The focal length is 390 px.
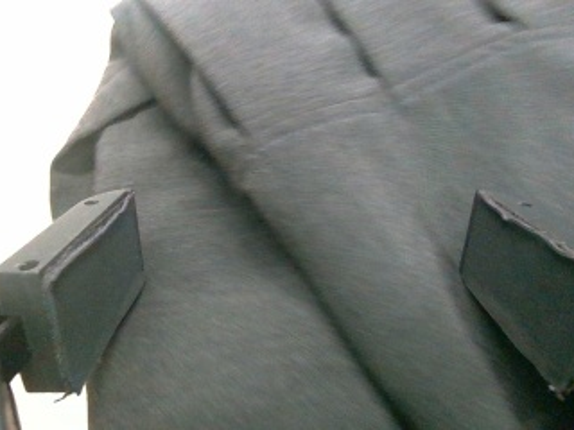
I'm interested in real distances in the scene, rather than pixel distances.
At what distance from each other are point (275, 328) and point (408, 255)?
0.051m

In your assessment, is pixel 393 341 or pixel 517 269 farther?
pixel 393 341

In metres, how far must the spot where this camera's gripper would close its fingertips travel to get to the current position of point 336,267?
0.020

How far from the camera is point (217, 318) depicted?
0.123 meters

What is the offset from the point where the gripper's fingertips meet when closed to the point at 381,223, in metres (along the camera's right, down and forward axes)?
(0.026, -0.004, 0.027)

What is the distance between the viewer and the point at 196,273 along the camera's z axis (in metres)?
0.138

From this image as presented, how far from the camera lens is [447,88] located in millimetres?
174

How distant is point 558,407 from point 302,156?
107 mm

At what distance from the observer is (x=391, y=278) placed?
0.124 meters

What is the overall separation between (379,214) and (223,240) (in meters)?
0.059

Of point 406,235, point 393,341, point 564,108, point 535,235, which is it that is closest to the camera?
point 535,235

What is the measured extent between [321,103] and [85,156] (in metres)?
0.113

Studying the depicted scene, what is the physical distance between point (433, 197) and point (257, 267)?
7.3 centimetres

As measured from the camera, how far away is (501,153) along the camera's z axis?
0.542 ft

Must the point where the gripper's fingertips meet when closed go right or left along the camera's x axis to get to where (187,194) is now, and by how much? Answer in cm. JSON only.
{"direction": "left", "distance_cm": 4.8}

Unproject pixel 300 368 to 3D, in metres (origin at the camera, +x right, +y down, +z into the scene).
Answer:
(0.004, 0.044, 0.111)

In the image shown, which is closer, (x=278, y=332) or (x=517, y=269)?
(x=517, y=269)

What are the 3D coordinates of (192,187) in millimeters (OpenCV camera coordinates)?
(-39, -11, 159)

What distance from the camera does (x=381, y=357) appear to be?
11.0 centimetres

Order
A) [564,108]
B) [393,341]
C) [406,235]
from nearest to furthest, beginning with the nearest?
1. [393,341]
2. [406,235]
3. [564,108]

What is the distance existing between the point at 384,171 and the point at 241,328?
81 mm

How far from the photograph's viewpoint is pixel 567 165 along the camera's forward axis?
0.161m

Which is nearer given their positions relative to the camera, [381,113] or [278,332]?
[278,332]

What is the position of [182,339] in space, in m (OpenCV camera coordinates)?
(-0.031, 0.037, 0.115)

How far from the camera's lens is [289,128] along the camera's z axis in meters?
0.160

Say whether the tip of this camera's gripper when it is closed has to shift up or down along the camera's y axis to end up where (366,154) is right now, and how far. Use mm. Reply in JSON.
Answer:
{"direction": "up", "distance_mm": 30}

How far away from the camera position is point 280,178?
145 millimetres
